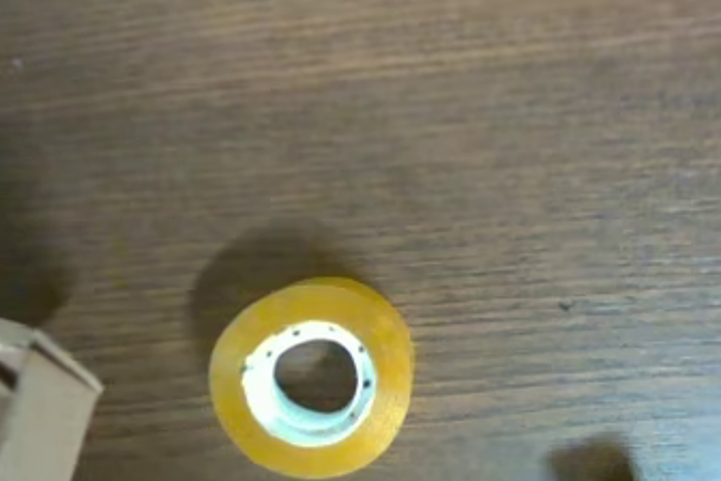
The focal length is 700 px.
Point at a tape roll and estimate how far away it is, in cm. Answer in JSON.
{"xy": [305, 443], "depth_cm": 19.3}
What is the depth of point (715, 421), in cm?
20.3
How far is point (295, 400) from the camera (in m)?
0.210
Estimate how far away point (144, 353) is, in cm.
21.0
